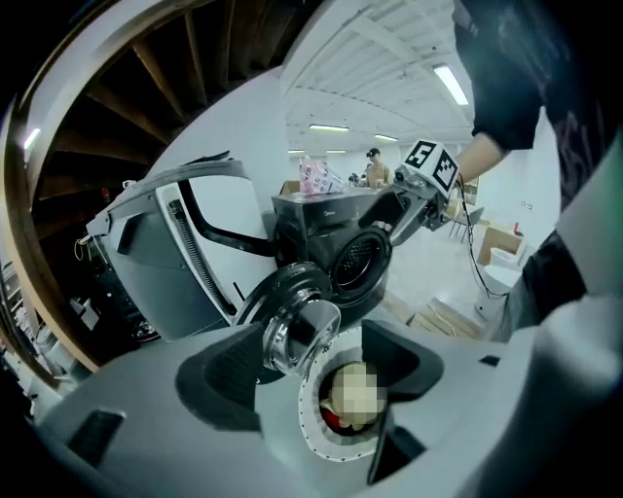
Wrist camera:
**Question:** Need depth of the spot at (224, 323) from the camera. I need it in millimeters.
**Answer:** The camera is 565 millimeters from the spot at (224, 323).

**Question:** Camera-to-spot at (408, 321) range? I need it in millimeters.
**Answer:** Somewhere near 963 millimeters.

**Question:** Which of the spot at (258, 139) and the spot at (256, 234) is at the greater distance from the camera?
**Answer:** The spot at (258, 139) is deeper.

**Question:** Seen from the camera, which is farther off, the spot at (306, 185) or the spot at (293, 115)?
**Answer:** The spot at (293, 115).

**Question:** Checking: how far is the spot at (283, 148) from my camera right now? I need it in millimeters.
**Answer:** Estimated at 1631 millimeters.

